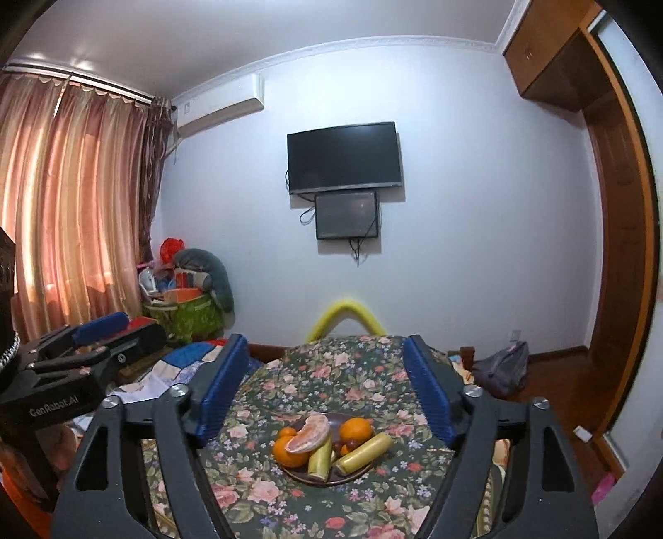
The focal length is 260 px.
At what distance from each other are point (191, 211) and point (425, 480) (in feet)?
7.30

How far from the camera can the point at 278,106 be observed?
159.1cm

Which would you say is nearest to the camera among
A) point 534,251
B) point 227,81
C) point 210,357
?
point 210,357

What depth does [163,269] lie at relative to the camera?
176.6 centimetres

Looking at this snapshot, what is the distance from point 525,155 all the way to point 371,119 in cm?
112.5

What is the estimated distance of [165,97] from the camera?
5.444 ft

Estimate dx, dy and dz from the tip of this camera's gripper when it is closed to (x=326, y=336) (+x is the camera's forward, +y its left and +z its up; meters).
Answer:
(1.610, -0.017, -0.387)

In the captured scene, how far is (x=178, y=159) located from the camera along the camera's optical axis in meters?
1.88

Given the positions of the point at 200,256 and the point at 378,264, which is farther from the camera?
the point at 200,256

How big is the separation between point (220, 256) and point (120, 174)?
1134 mm

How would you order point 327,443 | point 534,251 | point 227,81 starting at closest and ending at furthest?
point 327,443, point 534,251, point 227,81

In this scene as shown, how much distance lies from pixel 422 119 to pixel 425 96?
0.648ft

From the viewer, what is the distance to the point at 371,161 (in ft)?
4.73

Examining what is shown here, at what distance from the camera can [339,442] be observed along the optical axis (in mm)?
403

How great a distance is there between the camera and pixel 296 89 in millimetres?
1535

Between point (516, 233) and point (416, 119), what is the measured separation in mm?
1006

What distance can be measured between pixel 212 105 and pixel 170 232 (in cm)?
116.1

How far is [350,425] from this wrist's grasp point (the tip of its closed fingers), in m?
0.39

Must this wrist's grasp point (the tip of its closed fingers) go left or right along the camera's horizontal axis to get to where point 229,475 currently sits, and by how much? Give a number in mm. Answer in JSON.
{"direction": "left", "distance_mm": 168}

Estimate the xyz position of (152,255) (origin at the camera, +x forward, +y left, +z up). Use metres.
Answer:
(1.904, 1.516, 0.175)

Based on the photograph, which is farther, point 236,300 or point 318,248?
point 236,300

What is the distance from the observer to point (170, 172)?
1.92 metres

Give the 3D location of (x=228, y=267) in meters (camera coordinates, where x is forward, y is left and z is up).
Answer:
(1.871, 0.733, 0.059)

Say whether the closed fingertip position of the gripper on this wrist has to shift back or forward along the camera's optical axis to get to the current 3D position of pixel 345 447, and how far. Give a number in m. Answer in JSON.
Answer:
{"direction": "forward", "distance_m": 0.255}

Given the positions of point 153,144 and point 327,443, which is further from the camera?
point 153,144

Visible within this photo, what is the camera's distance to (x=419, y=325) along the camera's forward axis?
160.2 centimetres

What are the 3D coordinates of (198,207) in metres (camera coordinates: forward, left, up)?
(1.875, 1.025, 0.548)
